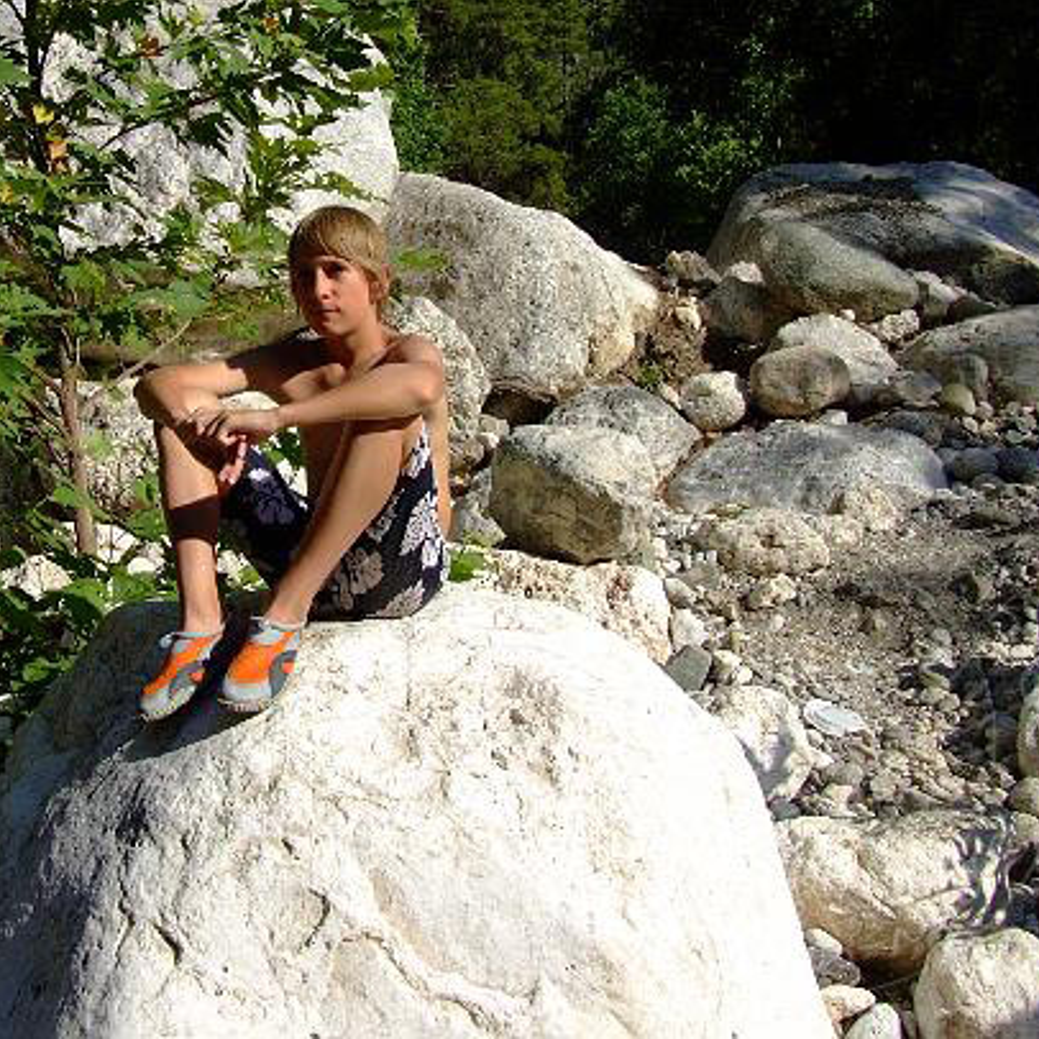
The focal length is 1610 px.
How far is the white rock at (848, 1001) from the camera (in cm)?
419.5
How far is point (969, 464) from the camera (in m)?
8.230
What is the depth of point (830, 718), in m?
6.043
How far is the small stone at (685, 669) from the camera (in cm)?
642.6
